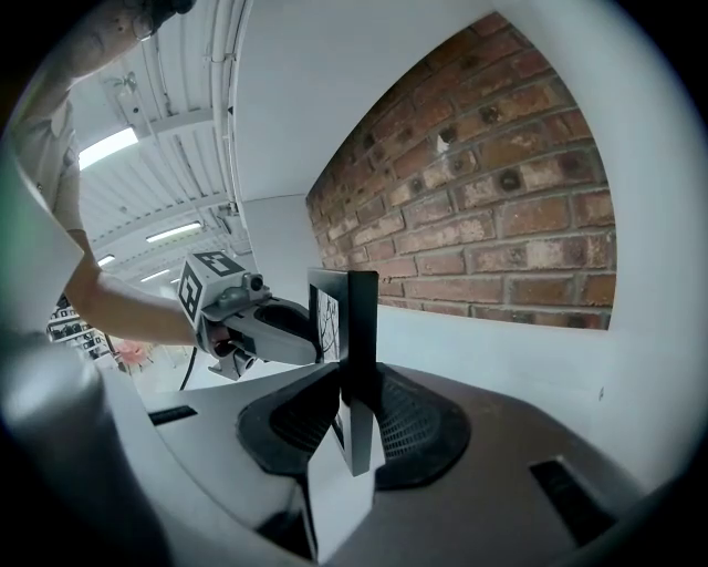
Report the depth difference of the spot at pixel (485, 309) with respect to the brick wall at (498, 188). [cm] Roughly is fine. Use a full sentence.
Relative to the brick wall at (498, 188), the spot at pixel (485, 309) is further back by 8 centimeters.
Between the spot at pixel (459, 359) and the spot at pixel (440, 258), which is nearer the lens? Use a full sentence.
The spot at pixel (440, 258) and the spot at pixel (459, 359) differ in depth, and the closer of them is the spot at pixel (459, 359).
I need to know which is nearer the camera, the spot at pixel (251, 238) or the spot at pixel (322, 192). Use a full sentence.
Of the spot at pixel (251, 238) and the spot at pixel (322, 192), the camera is closer to the spot at pixel (251, 238).
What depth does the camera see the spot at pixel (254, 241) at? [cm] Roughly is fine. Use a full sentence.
The distance from the camera to the spot at pixel (254, 241) comes out to 50 centimeters.
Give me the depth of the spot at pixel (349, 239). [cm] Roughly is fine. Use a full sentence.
Along the camera's viewing axis, the spot at pixel (349, 239) is 60 centimeters out.
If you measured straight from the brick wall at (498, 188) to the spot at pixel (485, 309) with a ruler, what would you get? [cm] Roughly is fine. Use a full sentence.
distance from the brick wall at (498, 188) to the spot at pixel (485, 309) is roughly 22 centimeters
